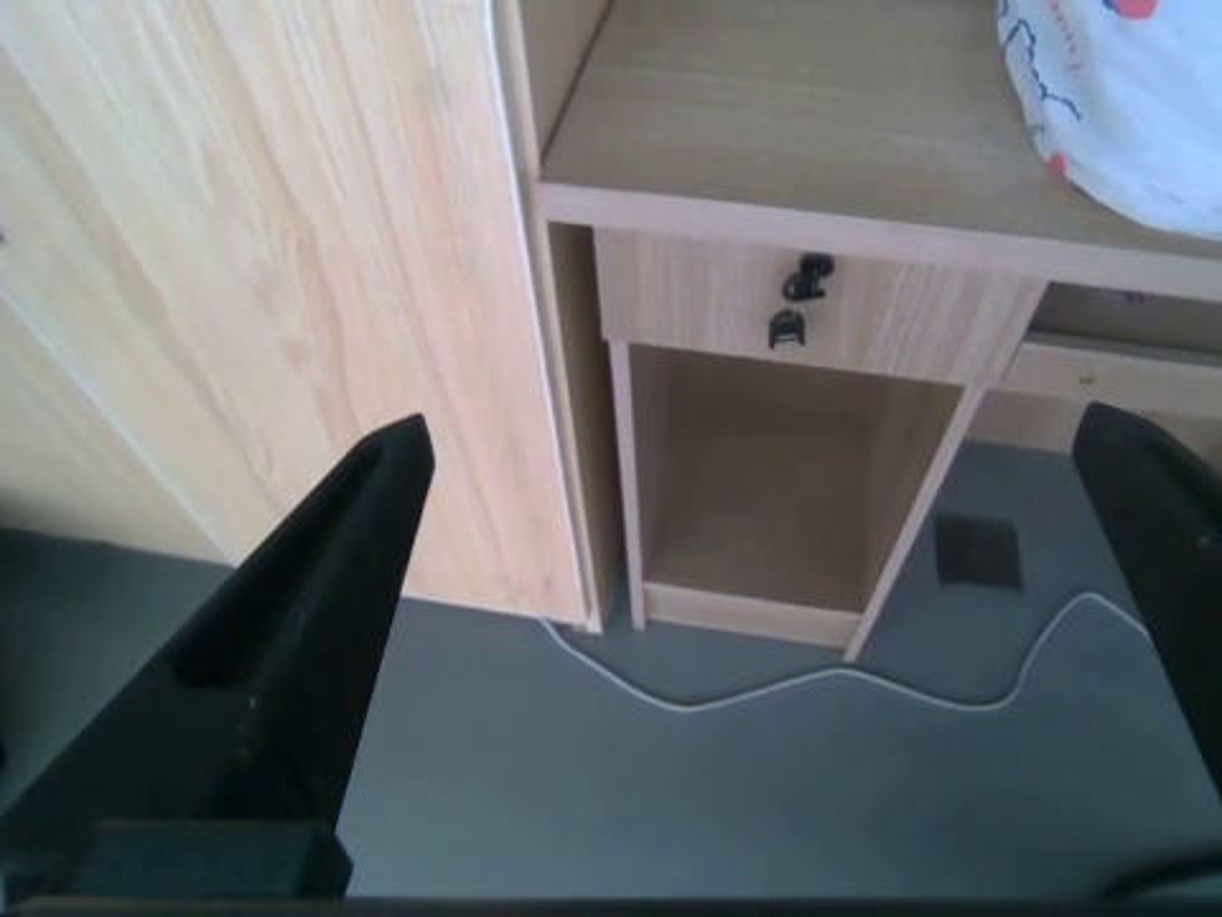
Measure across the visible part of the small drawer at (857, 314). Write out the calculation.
Real size ~ 29.2 cm
Edges: (601, 286), (1021, 333)
Size in pixels = sqrt((1021 - 601)**2 + (333 - 286)**2) = 423 px
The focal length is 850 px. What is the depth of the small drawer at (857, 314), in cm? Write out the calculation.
Depth = focal length * real size / size in pixels = 850 * 29.2 / 423 = 58.7 cm
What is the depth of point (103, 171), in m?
0.57
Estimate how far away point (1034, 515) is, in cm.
124.9
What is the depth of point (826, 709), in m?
1.09
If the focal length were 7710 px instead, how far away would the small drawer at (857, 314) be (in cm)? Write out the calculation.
Depth = focal length * real size / size in pixels = 7710 * 29.2 / 423 = 532.2 cm
